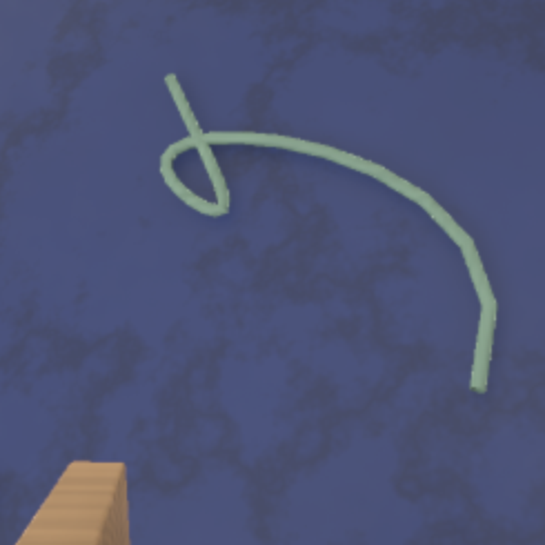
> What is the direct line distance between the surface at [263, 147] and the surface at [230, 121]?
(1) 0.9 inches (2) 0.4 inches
1
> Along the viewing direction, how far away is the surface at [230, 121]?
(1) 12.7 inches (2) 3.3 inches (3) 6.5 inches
1
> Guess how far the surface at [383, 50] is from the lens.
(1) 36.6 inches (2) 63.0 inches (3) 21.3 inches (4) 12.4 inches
4
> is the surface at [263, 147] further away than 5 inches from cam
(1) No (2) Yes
2
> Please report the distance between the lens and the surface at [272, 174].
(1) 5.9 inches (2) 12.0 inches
2
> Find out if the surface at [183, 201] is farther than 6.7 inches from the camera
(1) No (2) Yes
2
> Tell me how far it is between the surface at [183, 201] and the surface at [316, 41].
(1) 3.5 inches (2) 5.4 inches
1
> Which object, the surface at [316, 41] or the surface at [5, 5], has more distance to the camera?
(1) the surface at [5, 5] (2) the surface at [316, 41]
1
